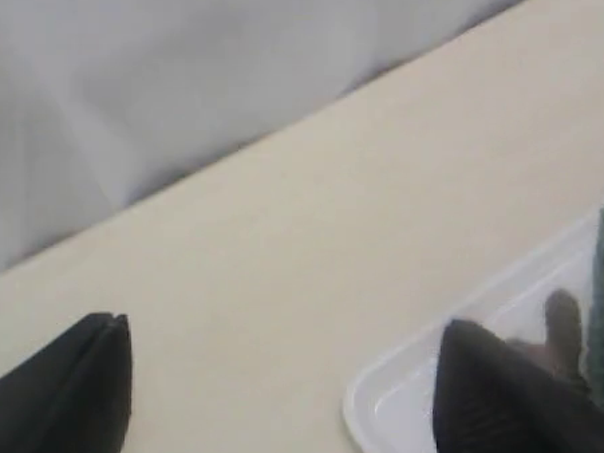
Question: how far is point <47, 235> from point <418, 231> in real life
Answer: Approximately 27.3 centimetres.

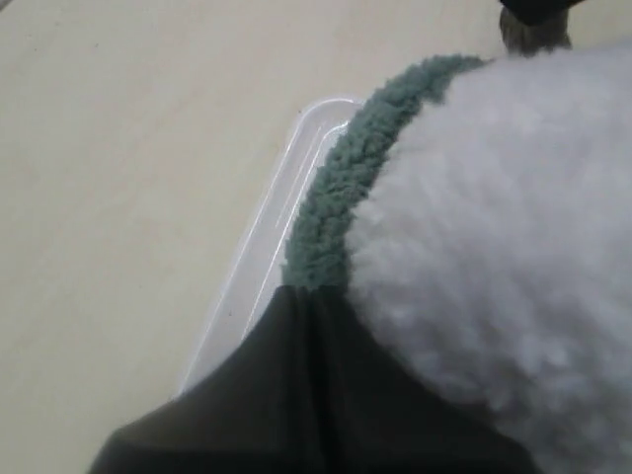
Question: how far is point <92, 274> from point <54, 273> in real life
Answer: Approximately 2.1 centimetres.

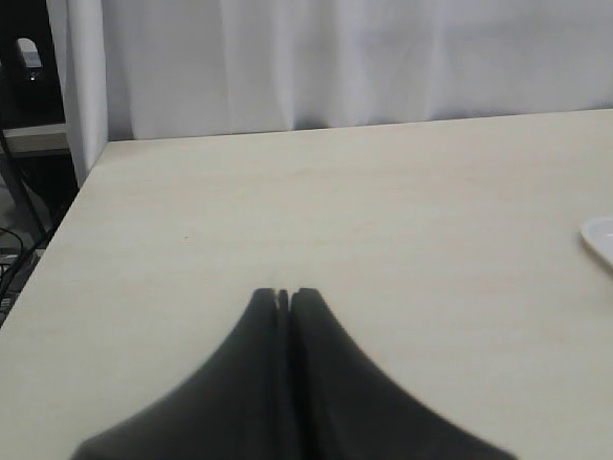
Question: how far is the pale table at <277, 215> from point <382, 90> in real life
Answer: Approximately 26.2 centimetres.

